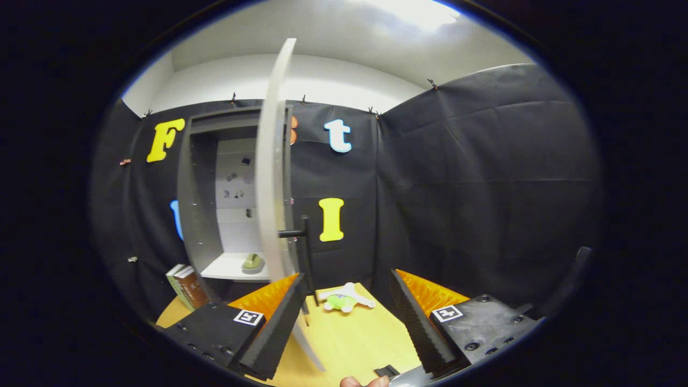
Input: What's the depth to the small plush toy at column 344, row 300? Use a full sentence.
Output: The small plush toy at column 344, row 300 lies at roughly 0.616 meters from the camera.
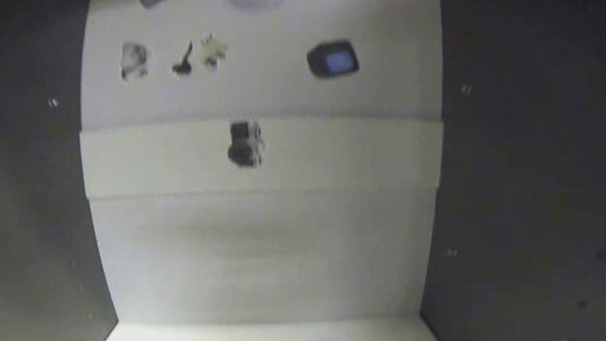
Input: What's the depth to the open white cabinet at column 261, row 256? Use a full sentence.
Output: The open white cabinet at column 261, row 256 lies at roughly 0.335 meters from the camera.
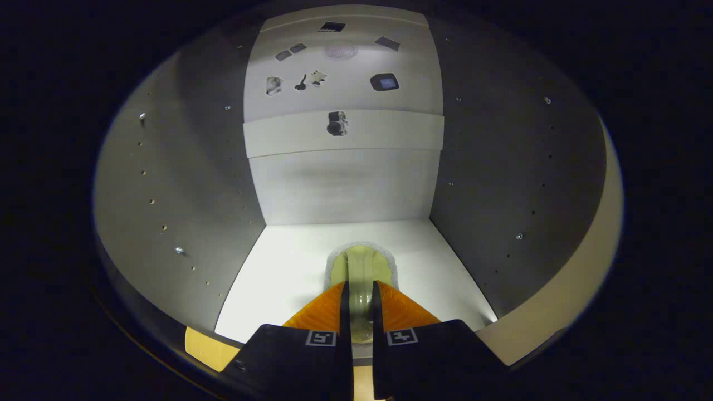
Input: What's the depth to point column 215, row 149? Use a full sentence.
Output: Point column 215, row 149 lies at roughly 0.175 meters from the camera.
